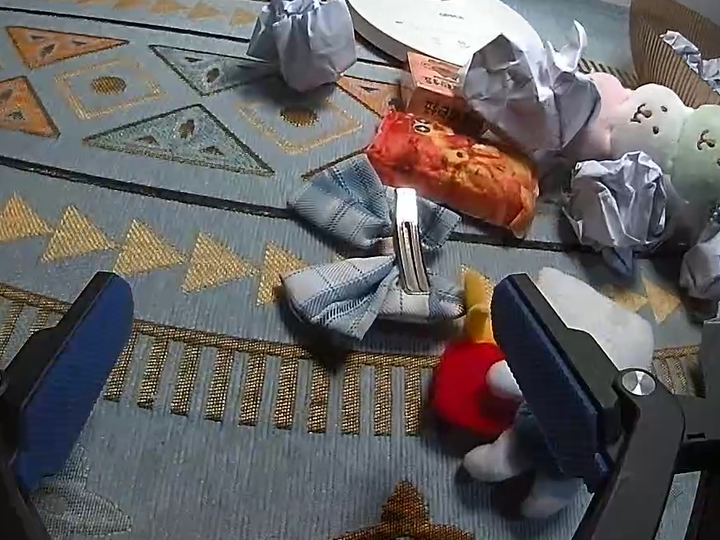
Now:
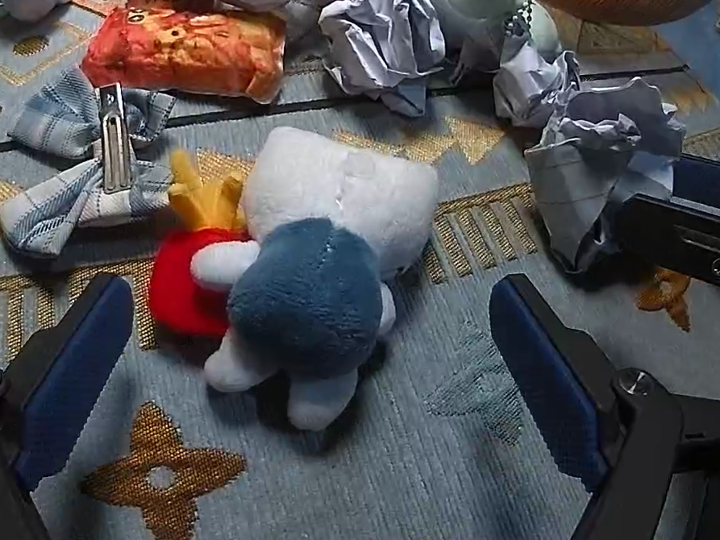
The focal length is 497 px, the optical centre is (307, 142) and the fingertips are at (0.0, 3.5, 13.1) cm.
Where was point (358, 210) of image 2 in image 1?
[618, 353]
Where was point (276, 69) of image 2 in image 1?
[533, 209]
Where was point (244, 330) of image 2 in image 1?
[520, 434]
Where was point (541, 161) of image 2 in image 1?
[716, 332]
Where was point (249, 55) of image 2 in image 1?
[519, 193]
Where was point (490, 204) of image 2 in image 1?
[666, 359]
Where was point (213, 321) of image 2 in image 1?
[491, 422]
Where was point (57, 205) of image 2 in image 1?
[351, 290]
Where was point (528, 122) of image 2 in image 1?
[703, 296]
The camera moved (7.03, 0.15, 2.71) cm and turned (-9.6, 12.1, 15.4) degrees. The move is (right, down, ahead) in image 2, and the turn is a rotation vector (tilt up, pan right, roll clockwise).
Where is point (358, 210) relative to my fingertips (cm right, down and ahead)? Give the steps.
Same point in image 1: (618, 353)
Lens distortion: too large to triangulate
Estimated depth ≈ 12.8 cm
Right of the camera = (x - centre x) · depth / focal length = (358 - 307) · 12.8 / 497 = 1.3 cm
Down from the camera = (y - centre y) · depth / focal length = (210 - 142) · 12.8 / 497 = 1.8 cm
Offset = (right, down, depth) - fingertips = (1.3, 1.8, 12.8) - (0.0, 3.5, 13.1) = (1.3, -1.7, -0.3) cm
Would the fingertips close on that exact spot? maybe
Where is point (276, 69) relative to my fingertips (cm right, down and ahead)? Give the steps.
Same point in image 1: (533, 209)
Lens distortion: too large to triangulate
Estimated depth ≈ 20.2 cm
Right of the camera = (x - centre x) · depth / focal length = (276 - 307) · 20.2 / 497 = -1.3 cm
Down from the camera = (y - centre y) · depth / focal length = (69 - 142) · 20.2 / 497 = -3.0 cm
Offset = (right, down, depth) - fingertips = (-1.3, -3.0, 20.2) - (0.0, 3.5, 13.1) = (-1.3, -6.5, 7.1) cm
Would the fingertips close on that exact spot? no
